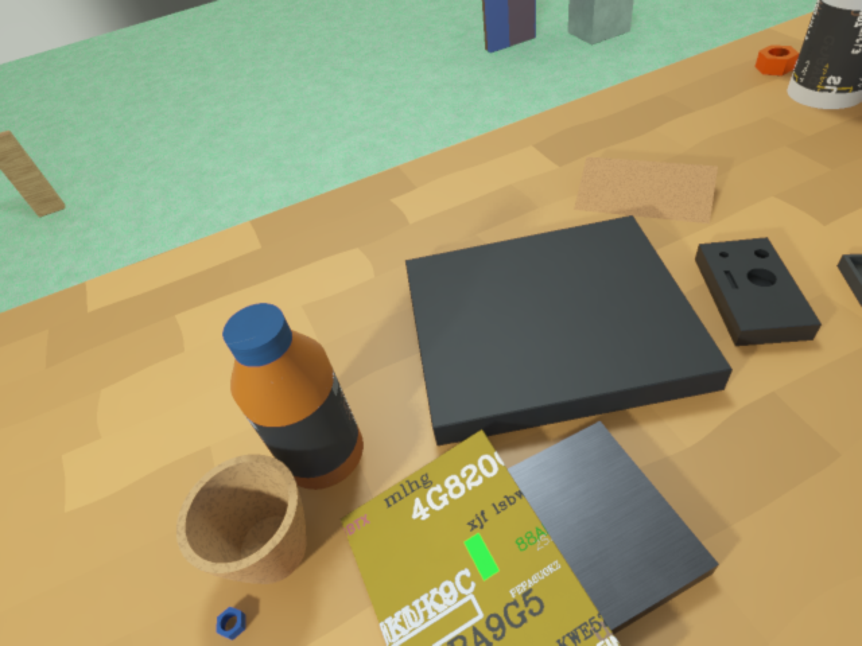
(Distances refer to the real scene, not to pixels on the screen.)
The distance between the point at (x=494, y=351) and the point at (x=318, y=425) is 0.125 meters.
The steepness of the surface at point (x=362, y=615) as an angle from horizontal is 0°.
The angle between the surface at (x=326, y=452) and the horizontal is 90°.
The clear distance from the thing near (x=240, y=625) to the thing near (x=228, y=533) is 0.014 meters.
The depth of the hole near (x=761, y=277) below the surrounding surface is 0.008 meters.
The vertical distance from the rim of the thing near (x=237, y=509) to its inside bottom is 0.046 meters.
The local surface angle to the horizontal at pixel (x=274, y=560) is 80°.
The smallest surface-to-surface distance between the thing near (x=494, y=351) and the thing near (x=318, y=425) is 0.045 meters.
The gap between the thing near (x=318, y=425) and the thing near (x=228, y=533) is 0.008 meters.
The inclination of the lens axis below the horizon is 47°.
